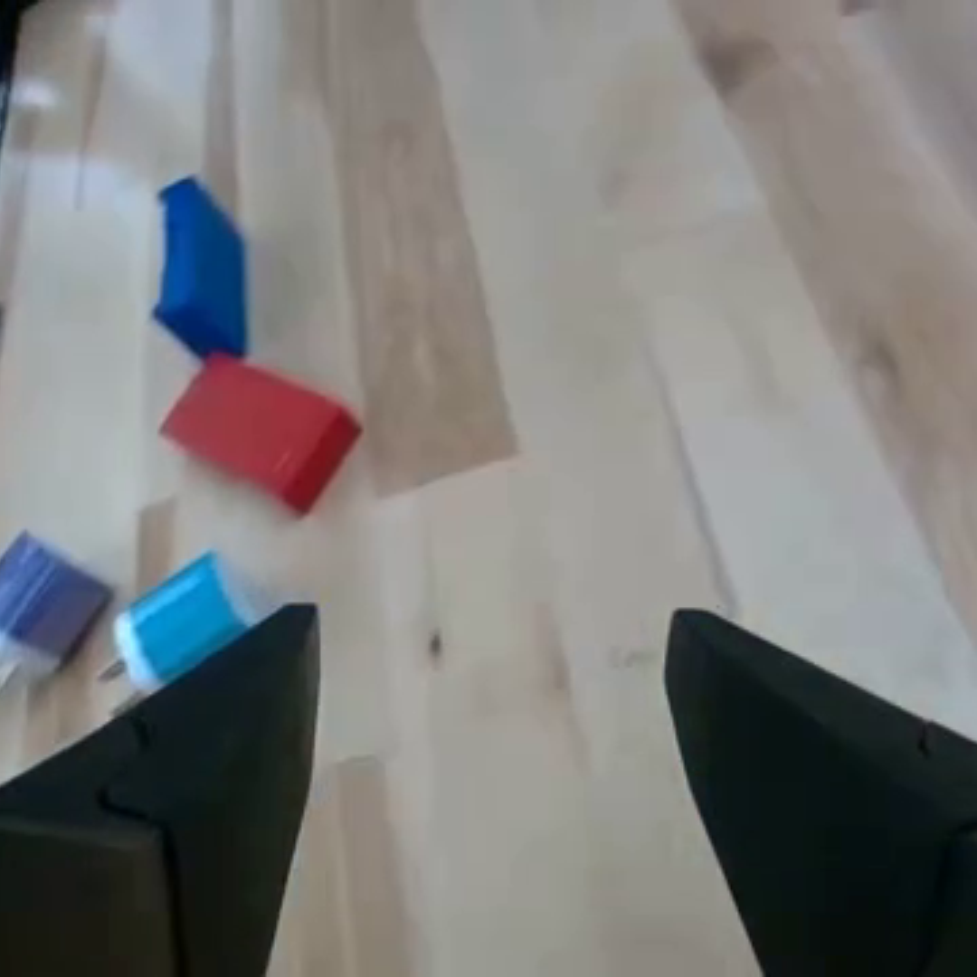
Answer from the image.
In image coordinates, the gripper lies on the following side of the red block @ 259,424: right.
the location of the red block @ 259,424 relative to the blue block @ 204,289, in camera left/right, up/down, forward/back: 0.023 meters right, 0.048 meters down and 0.023 meters back
